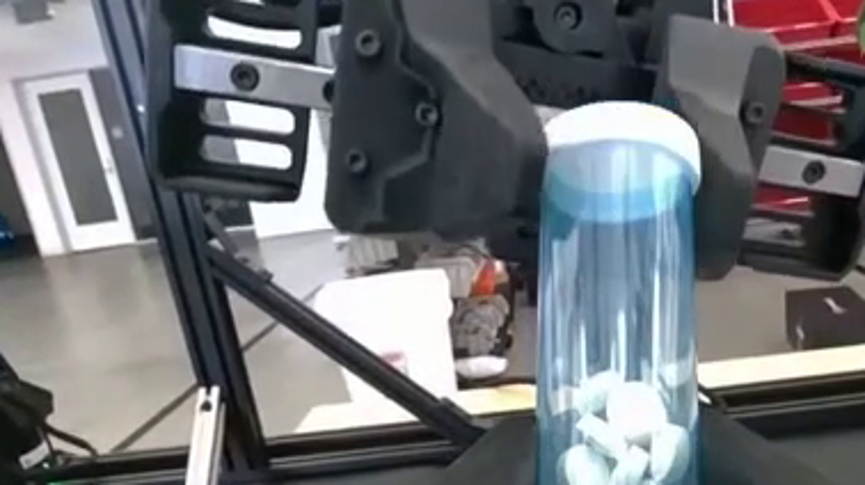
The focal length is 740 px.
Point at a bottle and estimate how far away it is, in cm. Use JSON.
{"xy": [621, 175], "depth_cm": 11.0}
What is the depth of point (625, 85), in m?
0.19
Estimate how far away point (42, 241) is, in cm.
464.0
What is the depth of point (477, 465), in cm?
8.5
